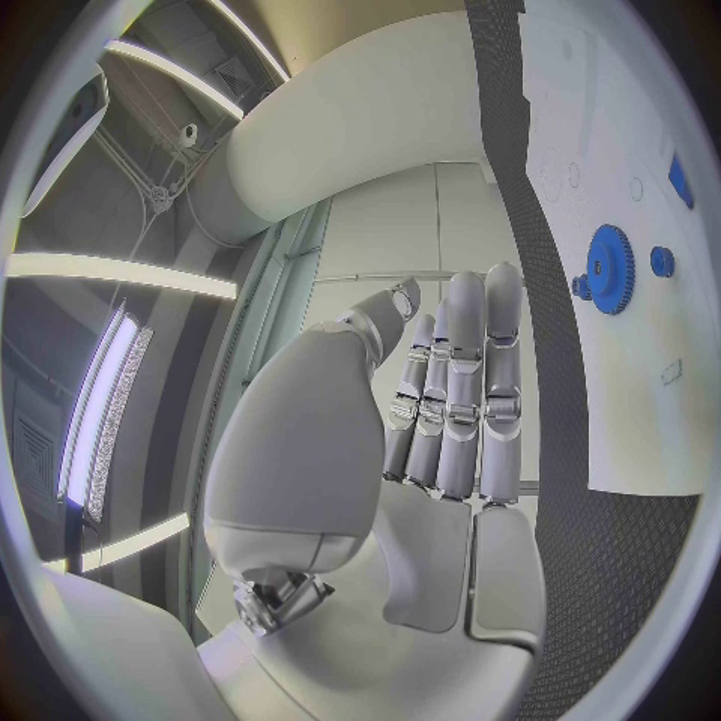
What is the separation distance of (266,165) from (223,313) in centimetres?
109.9

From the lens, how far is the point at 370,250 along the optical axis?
1280 mm

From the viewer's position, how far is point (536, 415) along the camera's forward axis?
2.367 ft

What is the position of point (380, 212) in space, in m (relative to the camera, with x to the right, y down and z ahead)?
(0.120, -0.862, 1.312)

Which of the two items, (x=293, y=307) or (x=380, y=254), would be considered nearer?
(x=380, y=254)

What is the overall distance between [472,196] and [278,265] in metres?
1.801

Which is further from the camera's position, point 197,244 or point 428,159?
point 197,244

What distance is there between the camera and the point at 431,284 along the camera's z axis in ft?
3.534

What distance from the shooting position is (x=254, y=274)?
162.3 cm

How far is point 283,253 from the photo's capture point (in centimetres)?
192.1

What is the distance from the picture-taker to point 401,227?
1.220m

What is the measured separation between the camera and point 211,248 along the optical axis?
4.836 feet

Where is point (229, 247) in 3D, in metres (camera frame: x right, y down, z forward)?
(-1.306, -0.896, 1.607)

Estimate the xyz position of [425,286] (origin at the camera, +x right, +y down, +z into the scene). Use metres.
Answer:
(0.347, -0.344, 1.084)

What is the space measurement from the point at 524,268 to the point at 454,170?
1339 mm

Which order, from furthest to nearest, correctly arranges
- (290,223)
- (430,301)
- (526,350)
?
(290,223) > (430,301) > (526,350)

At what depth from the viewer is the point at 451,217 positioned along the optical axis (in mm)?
1093

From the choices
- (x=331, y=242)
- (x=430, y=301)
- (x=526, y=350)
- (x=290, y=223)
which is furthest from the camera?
(x=290, y=223)

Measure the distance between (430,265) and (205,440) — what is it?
2.152 meters

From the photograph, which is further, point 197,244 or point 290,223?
point 290,223

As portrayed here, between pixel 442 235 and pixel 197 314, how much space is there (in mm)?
2077

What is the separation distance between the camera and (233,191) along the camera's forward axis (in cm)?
114.6

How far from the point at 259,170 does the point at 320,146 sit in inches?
18.19
